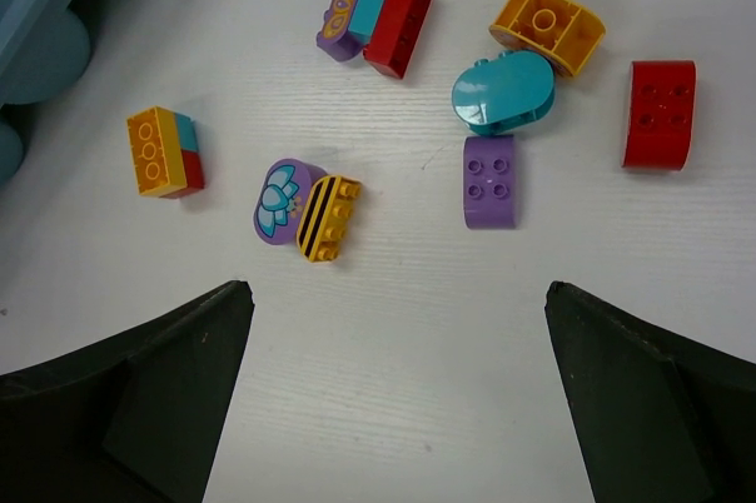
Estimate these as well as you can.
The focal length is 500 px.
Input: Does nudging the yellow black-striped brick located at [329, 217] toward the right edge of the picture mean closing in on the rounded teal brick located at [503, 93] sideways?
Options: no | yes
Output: yes
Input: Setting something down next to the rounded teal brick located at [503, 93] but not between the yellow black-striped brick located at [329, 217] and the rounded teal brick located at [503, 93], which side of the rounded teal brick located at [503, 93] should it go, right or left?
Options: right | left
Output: right
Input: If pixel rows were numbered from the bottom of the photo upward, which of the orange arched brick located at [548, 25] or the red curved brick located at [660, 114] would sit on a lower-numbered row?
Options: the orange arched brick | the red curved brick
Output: the red curved brick
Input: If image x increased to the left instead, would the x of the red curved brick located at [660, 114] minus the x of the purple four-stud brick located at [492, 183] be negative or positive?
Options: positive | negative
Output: negative
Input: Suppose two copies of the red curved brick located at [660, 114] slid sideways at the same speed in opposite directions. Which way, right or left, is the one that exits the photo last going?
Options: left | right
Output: left
